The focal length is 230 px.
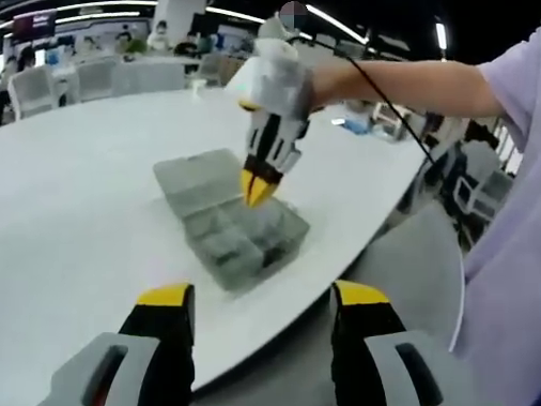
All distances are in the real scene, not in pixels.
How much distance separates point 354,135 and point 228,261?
0.970 m

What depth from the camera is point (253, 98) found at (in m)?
0.200

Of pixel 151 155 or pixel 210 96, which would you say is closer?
pixel 151 155

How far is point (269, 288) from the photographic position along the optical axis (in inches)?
12.11

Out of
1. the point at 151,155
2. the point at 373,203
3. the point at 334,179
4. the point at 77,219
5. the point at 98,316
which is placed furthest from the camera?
the point at 334,179

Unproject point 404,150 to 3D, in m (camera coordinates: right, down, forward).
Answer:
(0.750, -0.275, 1.081)

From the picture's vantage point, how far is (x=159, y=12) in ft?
11.374

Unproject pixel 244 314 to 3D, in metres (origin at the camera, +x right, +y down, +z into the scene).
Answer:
(-0.032, 0.144, 0.268)

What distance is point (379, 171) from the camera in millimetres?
733

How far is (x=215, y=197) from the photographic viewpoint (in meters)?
0.374

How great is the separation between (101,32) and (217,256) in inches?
254.65

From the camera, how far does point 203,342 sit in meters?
0.224

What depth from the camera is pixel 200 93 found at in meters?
1.074

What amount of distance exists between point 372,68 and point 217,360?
1.256ft

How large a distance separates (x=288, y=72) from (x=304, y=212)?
0.314 meters

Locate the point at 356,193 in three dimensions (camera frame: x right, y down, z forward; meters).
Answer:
(0.229, -0.023, 0.576)

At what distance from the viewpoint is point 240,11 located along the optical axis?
3.973 metres

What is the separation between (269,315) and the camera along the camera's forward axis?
275 mm

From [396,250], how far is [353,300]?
309mm

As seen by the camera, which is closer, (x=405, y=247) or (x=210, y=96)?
(x=405, y=247)

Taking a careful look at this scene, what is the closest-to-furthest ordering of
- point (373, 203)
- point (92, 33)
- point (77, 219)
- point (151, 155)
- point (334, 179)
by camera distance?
point (77, 219), point (151, 155), point (373, 203), point (334, 179), point (92, 33)

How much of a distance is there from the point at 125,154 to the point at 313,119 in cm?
90.3

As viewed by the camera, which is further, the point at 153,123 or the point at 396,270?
the point at 153,123
